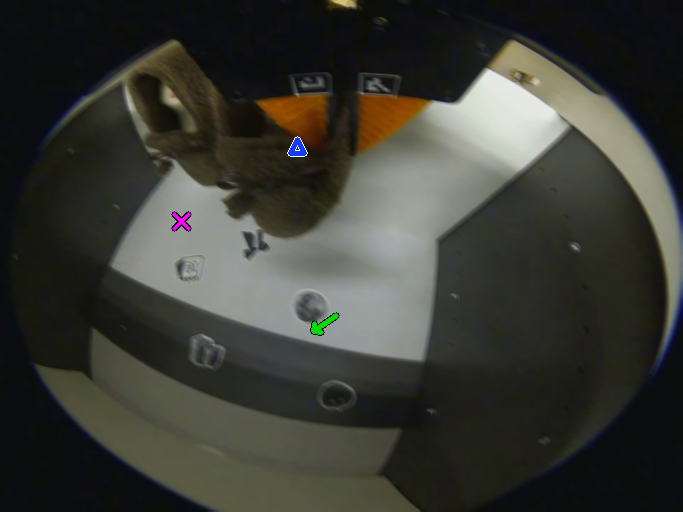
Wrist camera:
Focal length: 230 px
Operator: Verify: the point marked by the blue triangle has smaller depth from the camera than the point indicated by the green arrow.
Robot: yes
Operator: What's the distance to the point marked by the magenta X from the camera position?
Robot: 27.7 cm
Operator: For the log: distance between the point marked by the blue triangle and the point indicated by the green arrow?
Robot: 21.5 cm
